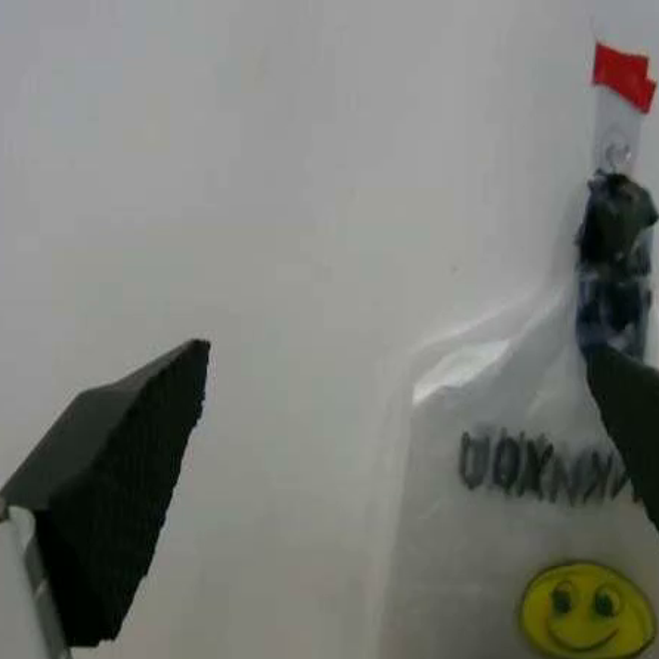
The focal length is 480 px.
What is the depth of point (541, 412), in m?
0.375
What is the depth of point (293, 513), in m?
0.372
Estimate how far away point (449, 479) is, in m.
0.357
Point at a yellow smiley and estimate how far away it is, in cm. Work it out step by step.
Location: (581, 612)
Edge pixels: (517, 613), (653, 613)
Apparent span = 653 - 517 = 136 px
Real span ≈ 10.7 cm
Distance from the camera = focal length · real span / apparent span = 480 · 10.7 / 136 = 37.8 cm
